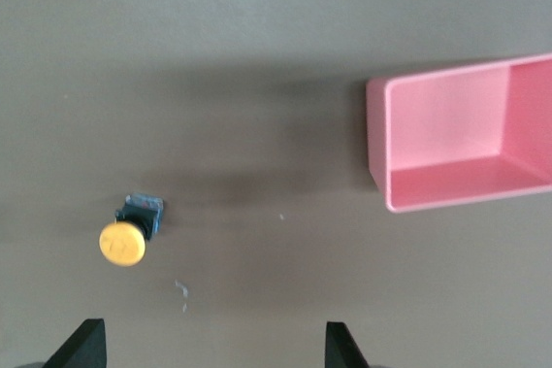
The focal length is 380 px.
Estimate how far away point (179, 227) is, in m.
0.40
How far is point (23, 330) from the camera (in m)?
0.45
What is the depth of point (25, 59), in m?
0.33
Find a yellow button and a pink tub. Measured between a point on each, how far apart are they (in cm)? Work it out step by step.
Yellow button: at (121, 239), depth ≈ 31.3 cm
Pink tub: at (460, 135), depth ≈ 36.0 cm
Gap in the image plane ≈ 32.5 cm
Depth gap = 36.0 - 31.3 = 4.7 cm
Distance = √(gap in the image plane² + depth gap²) = √(32.5² + 4.7²) = 32.8 cm
